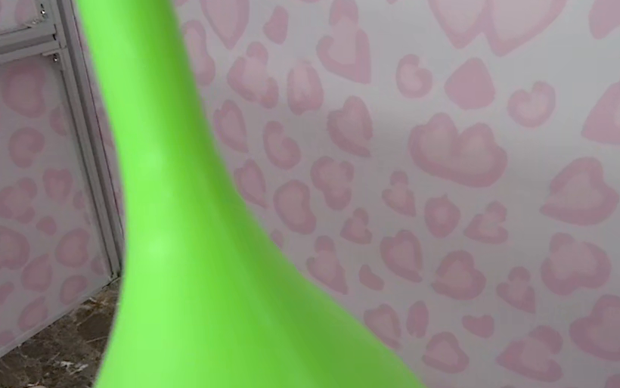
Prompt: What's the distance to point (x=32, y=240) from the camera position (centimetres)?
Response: Approx. 84.0 cm.

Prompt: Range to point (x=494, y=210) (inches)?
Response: Approx. 21.0 in.

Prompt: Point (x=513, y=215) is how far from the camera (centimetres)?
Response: Approx. 52.3 cm.

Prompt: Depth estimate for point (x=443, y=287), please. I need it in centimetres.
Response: Approx. 59.7 cm.

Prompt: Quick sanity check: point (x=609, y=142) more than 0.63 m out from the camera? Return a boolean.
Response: False

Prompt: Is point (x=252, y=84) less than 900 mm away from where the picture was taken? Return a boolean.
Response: True

